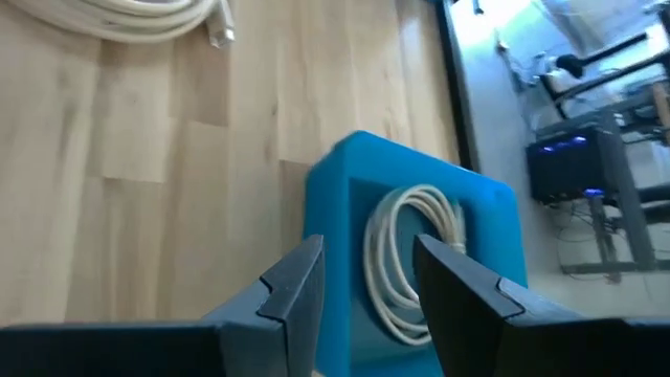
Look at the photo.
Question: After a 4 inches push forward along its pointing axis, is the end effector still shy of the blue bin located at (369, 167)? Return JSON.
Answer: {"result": true}

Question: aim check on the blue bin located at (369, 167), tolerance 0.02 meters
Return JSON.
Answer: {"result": false}

